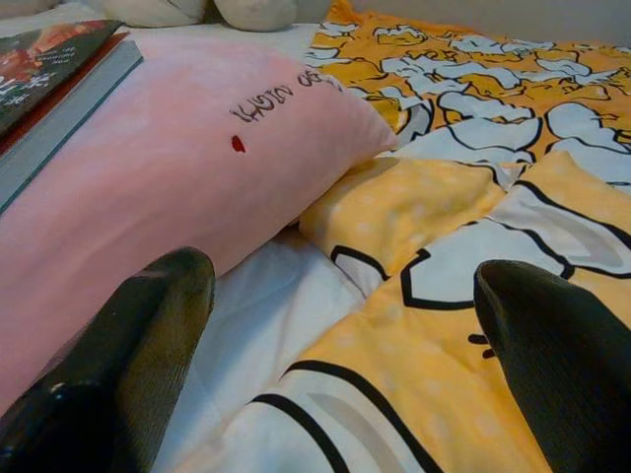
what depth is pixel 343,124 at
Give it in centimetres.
29.1cm.
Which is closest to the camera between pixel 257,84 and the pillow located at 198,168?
The pillow located at 198,168.
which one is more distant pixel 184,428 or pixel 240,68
Pixel 240,68.
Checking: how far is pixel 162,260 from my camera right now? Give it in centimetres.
9.0cm.
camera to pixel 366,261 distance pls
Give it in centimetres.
27.5cm.
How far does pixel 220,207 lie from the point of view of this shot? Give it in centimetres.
20.2cm.
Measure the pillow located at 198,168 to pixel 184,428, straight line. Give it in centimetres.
12.5cm.
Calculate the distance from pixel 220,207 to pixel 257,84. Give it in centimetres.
10.2cm.
